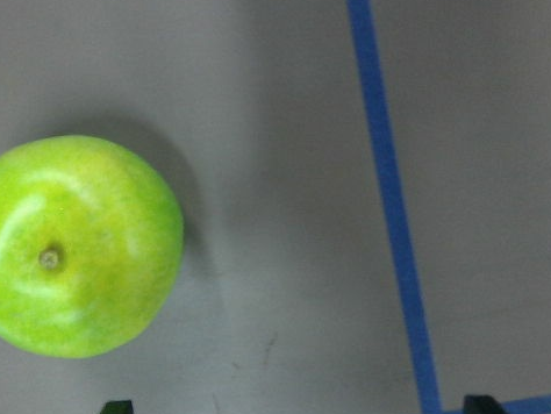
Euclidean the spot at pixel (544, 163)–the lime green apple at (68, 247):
200 millimetres.
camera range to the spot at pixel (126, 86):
228 millimetres.
